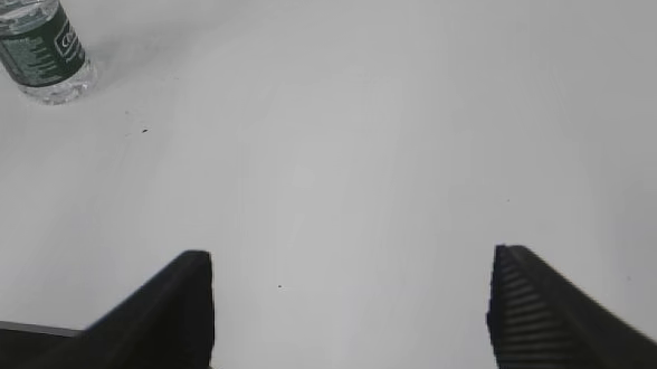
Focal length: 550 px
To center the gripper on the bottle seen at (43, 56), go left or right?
left

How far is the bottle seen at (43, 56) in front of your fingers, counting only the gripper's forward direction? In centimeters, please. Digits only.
31.6

